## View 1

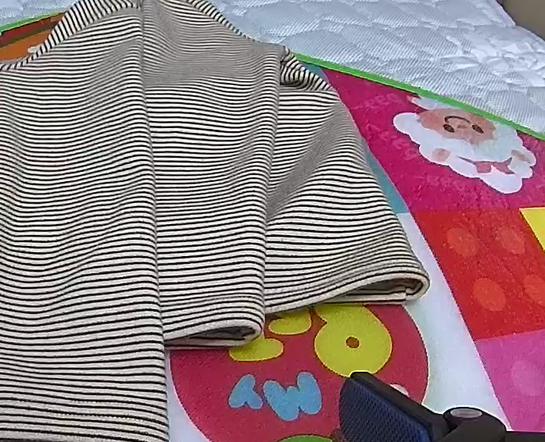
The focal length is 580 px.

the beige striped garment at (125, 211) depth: 29.6 centimetres
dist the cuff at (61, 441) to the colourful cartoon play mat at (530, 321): 26.3 centimetres
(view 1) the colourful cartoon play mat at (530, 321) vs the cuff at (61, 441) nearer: The cuff
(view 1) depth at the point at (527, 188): 41.2 centimetres
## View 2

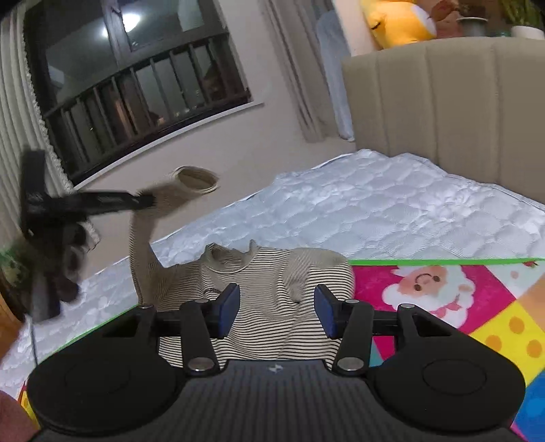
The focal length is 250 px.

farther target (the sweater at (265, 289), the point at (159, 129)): The point at (159, 129)
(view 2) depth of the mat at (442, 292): 25.3 centimetres
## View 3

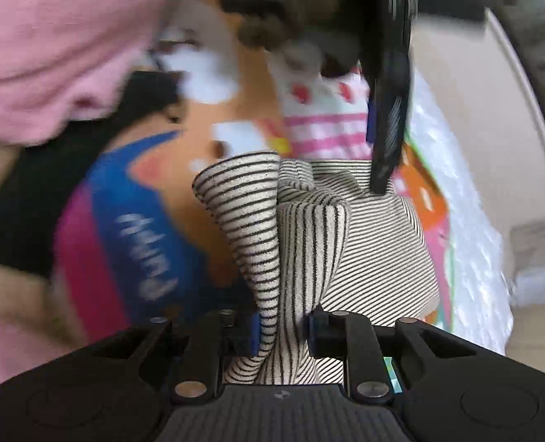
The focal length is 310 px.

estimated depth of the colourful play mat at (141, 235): 20.1 centimetres
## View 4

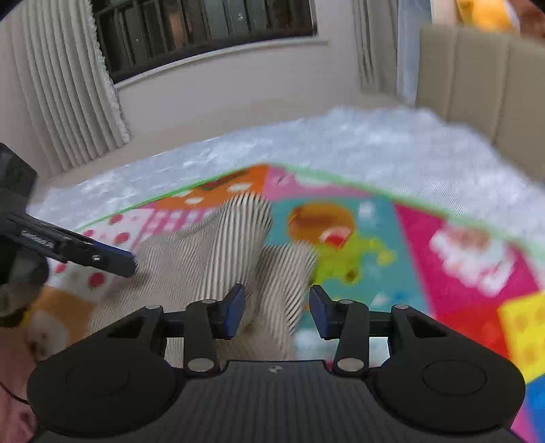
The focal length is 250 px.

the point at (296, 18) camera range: 111.5 centimetres
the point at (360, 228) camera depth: 30.1 centimetres
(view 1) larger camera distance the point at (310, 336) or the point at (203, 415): The point at (310, 336)
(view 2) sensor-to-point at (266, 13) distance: 114.9 centimetres
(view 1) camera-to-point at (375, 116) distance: 45.3 centimetres
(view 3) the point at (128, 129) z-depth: 20.3 centimetres
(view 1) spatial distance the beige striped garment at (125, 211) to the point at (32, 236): 5.1 centimetres
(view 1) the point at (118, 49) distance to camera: 38.4 centimetres
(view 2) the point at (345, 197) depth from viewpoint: 53.8 centimetres
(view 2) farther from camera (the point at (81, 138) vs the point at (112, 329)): The point at (81, 138)
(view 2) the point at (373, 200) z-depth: 49.4 centimetres
